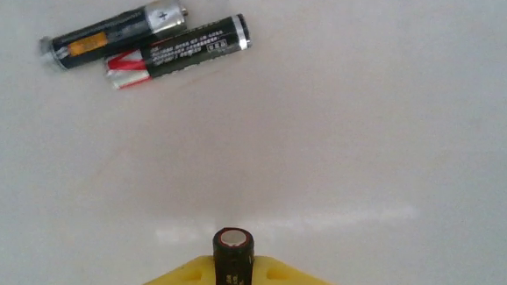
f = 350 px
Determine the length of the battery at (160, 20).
0.04 m
